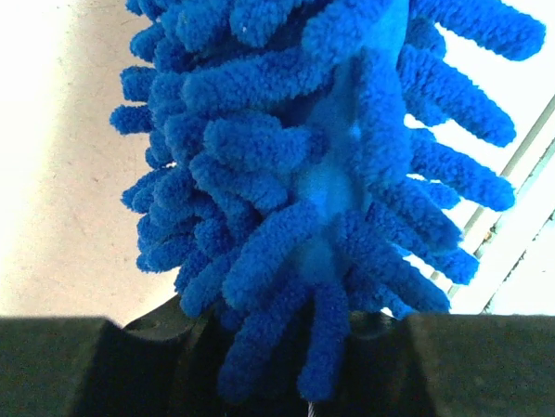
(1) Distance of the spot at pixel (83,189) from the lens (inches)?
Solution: 10 in
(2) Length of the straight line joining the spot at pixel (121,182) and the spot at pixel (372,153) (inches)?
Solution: 9 in
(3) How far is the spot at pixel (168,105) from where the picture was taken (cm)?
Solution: 9 cm
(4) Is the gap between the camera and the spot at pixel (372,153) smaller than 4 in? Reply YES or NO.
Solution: YES
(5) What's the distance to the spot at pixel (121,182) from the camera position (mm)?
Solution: 257 mm
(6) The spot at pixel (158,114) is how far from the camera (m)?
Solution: 0.09 m
